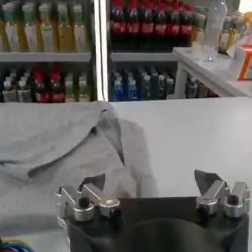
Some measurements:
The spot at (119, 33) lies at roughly 112.2 cm from the camera.
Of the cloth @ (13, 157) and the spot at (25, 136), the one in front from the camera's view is the cloth @ (13, 157).
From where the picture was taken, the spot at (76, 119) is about 39.9 cm away.
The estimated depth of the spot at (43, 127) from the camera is 37.8 cm.
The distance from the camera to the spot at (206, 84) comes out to 79.0 cm.
